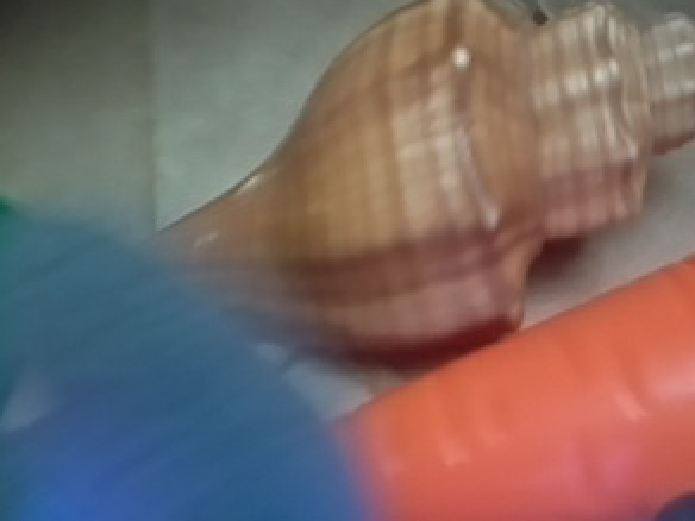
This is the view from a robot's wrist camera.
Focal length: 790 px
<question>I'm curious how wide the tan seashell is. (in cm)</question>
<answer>2.7 centimeters</answer>
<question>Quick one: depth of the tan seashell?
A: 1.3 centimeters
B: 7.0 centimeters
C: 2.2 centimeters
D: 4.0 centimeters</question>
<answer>B</answer>
